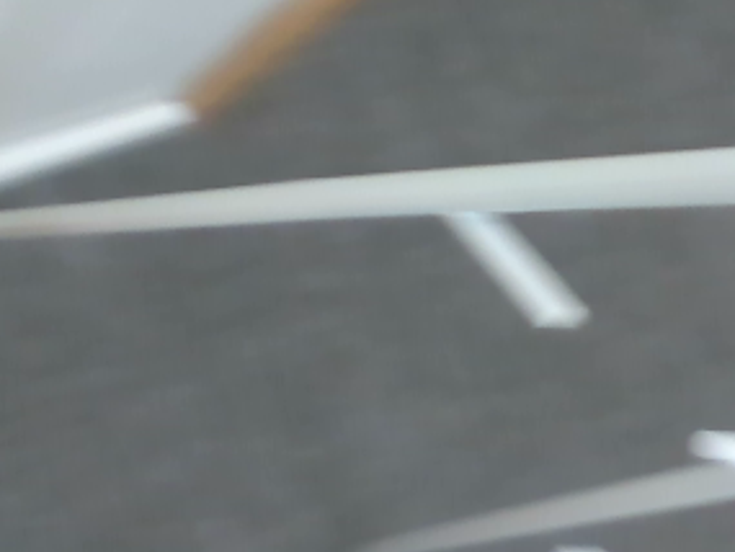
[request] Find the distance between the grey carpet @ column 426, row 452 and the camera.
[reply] around 5.4 feet
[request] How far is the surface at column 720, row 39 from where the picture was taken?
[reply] around 6.2 feet
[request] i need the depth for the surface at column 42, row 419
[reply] around 4.9 feet
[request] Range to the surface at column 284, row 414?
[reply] around 5.2 feet
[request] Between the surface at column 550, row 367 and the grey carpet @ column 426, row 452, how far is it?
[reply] around 0.6 feet
